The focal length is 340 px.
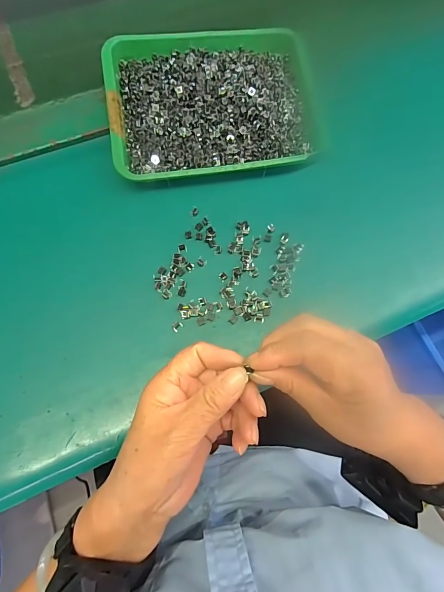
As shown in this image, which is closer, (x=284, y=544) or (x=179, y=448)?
(x=179, y=448)

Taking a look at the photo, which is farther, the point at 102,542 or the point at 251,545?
the point at 251,545

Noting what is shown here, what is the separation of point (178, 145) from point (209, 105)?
50mm

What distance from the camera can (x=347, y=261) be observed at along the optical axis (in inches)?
36.63

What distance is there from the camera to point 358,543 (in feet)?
0.764

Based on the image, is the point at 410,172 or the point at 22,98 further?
the point at 410,172

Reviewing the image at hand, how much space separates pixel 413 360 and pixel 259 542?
2.606 feet

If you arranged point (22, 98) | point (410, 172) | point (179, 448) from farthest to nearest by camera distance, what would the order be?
point (410, 172) → point (22, 98) → point (179, 448)

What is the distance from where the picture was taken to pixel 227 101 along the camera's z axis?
13.36 inches

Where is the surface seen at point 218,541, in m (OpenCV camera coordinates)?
(-0.003, 0.185, 0.256)

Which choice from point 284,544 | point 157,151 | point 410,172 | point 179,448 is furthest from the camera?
point 410,172

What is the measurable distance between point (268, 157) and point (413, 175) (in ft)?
1.902

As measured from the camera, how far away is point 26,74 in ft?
1.254

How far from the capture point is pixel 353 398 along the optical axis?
203 mm

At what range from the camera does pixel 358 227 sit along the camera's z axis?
0.893m

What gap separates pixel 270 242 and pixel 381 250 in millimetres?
636

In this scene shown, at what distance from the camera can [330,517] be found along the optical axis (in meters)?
0.260

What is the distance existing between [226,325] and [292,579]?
0.602 ft

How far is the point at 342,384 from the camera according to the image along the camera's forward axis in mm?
201

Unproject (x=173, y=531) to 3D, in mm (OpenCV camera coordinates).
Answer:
(-53, 254, 365)

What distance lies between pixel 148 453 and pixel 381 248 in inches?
32.06

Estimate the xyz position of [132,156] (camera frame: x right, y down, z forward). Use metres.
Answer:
(-0.090, -0.139, 0.337)

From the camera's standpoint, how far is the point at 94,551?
0.706 ft
